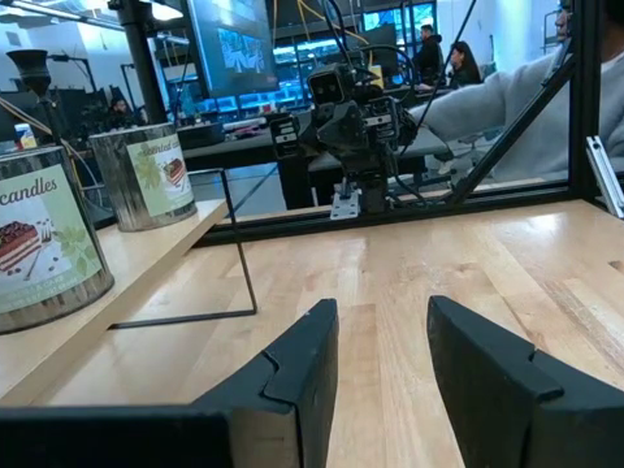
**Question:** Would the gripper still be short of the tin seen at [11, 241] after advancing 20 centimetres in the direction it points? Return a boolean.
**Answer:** False

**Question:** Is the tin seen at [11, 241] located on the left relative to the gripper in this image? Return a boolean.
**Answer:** True

